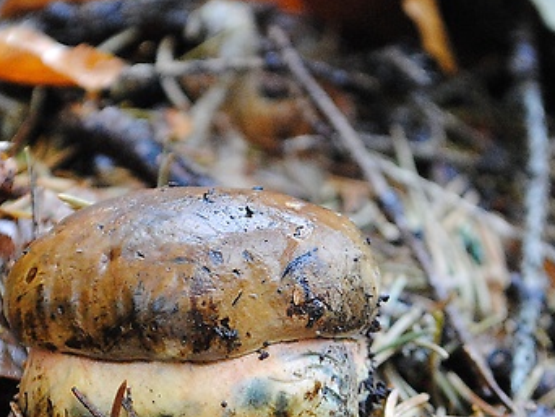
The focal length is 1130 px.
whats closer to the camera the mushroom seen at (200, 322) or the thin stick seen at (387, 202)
The mushroom.
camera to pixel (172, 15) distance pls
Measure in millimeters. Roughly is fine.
308 mm.
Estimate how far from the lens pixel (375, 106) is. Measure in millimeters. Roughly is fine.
329 mm.
